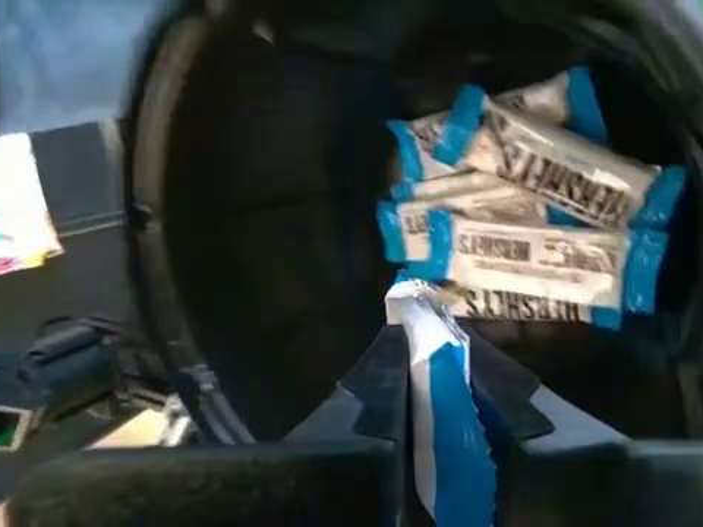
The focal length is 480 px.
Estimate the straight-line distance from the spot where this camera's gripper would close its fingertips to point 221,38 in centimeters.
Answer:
10.3

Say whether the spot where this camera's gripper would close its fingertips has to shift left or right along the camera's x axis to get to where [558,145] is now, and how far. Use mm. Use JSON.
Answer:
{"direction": "right", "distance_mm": 63}

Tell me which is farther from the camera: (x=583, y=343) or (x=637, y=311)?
(x=583, y=343)

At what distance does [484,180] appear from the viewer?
0.207m

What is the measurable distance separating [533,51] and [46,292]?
179.7 centimetres

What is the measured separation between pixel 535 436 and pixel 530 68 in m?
0.165

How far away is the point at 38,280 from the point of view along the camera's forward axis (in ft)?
5.242

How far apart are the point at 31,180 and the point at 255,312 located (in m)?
1.705

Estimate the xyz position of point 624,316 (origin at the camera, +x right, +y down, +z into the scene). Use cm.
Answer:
(11.5, 2.2, 19.0)

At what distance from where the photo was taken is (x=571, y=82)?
0.175m

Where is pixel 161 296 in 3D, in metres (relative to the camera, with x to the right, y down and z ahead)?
(-0.068, 0.012, 0.175)

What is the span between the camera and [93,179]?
5.787 feet

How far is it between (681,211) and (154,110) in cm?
18.3

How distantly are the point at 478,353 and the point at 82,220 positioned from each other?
75.05 inches

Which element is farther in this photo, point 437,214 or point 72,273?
point 72,273

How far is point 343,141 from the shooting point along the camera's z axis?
225 millimetres

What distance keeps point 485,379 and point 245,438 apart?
4.96 inches

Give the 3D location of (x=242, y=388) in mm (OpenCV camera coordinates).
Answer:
(-42, 48, 185)

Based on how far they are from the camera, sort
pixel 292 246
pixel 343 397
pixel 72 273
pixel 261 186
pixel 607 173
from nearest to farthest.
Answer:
pixel 343 397 → pixel 607 173 → pixel 261 186 → pixel 292 246 → pixel 72 273

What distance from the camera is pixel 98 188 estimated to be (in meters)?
1.777

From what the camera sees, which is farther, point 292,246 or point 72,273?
point 72,273

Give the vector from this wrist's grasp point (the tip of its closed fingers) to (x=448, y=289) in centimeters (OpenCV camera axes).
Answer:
(2.9, -0.6, 11.7)

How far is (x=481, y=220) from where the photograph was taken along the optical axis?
8.30 inches

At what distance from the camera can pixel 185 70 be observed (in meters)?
0.141

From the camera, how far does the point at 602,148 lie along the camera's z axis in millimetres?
176

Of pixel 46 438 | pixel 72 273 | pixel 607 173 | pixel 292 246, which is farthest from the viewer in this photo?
pixel 72 273

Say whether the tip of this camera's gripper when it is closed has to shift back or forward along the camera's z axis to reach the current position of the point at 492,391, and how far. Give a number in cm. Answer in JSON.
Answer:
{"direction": "back", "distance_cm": 3.8}
